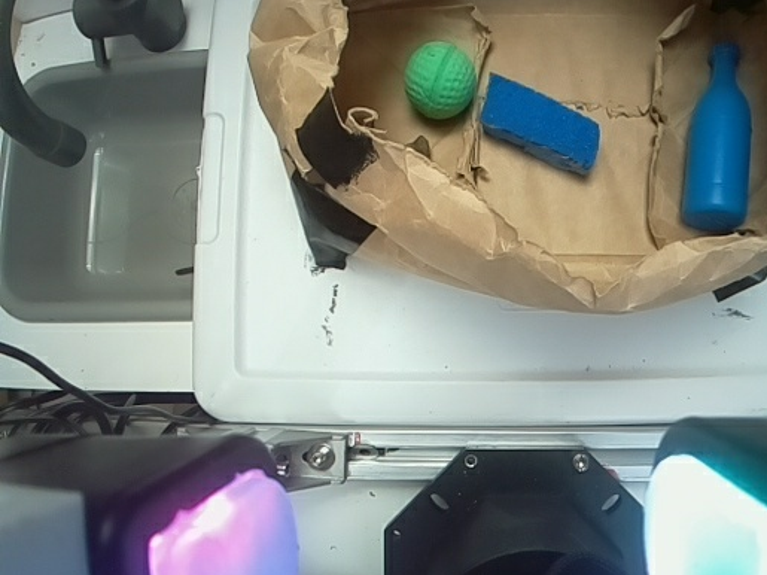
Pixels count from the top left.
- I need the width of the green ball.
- approx. 39 mm
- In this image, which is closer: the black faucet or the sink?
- the black faucet
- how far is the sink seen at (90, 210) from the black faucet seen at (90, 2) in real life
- approx. 135 mm
